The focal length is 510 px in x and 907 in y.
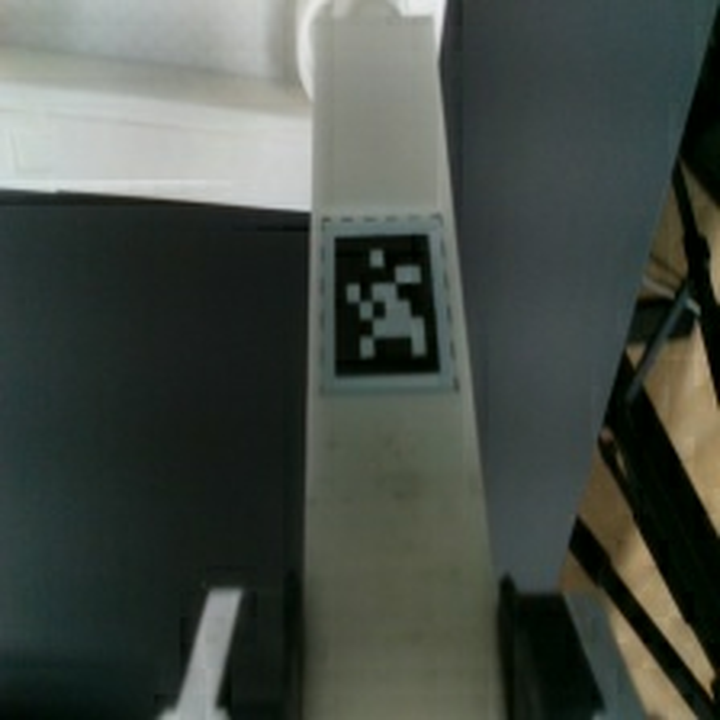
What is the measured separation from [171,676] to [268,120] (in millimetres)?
291

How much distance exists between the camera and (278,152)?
239 millimetres

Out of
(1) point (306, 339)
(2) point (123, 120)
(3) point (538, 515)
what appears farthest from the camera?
(3) point (538, 515)

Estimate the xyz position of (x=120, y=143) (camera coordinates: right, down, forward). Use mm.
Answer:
(-109, -53, 228)

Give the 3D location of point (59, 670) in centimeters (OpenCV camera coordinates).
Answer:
(-23.2, 13.5, 38.7)

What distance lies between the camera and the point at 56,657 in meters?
0.382

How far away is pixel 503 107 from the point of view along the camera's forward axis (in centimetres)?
27.9

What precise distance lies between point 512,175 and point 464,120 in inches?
1.47

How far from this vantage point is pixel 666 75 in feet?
0.939

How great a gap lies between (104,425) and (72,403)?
19mm

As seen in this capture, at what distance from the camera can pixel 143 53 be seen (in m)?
0.241

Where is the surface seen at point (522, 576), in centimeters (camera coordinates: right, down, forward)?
(13.2, 10.5, 42.6)

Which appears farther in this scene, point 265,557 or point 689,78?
point 265,557

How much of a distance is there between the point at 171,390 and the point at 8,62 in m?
0.129

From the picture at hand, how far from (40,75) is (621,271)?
1.077 feet

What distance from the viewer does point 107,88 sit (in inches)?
8.82

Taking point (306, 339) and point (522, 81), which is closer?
point (522, 81)

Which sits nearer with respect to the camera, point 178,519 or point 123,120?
point 123,120

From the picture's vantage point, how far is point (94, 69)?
232mm

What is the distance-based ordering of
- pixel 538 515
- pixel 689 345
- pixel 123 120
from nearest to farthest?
1. pixel 123 120
2. pixel 538 515
3. pixel 689 345

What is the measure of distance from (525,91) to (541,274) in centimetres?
7.2

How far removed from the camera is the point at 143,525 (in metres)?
0.347

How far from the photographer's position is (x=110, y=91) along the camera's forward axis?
223 mm
